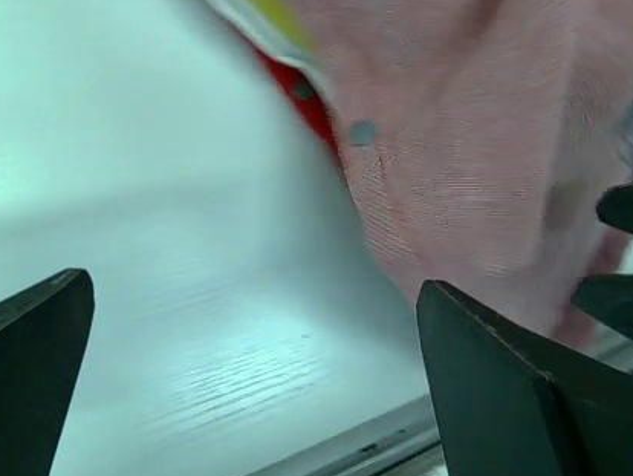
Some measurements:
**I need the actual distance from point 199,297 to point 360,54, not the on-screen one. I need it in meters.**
It's about 0.14 m.

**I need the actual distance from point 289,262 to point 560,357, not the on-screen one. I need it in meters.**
It's about 0.23 m.

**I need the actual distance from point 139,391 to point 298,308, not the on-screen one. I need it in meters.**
It's about 0.09 m.

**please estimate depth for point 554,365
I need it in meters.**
Looks like 0.09 m.

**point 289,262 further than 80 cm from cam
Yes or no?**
No.

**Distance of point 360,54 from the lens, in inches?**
Approximately 9 in.

